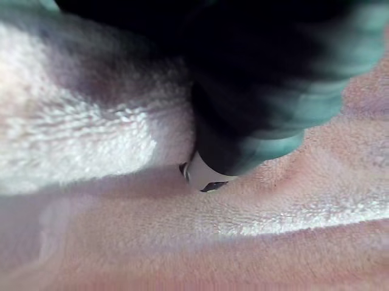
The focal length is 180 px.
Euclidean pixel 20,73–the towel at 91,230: 4.3 in
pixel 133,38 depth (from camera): 3.0 in
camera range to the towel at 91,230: 5.2 in
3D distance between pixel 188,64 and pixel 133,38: 1.0 in
